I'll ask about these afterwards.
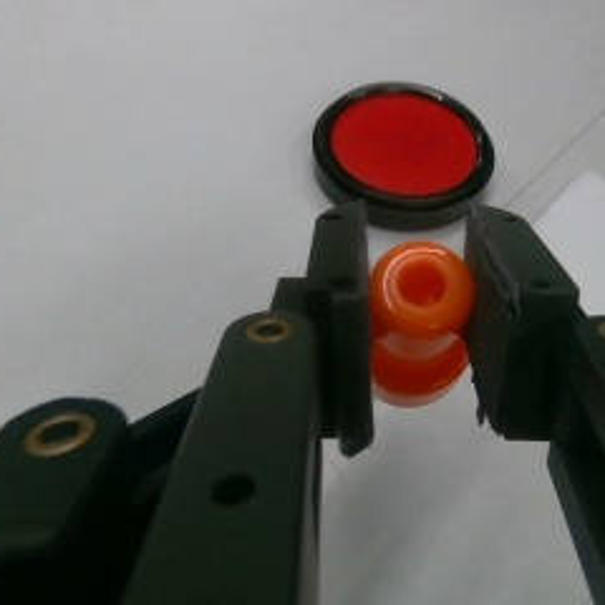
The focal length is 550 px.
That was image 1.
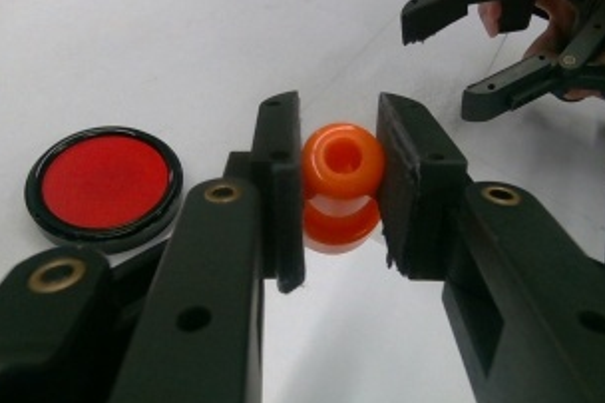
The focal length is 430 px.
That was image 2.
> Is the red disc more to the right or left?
left
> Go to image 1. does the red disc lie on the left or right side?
right
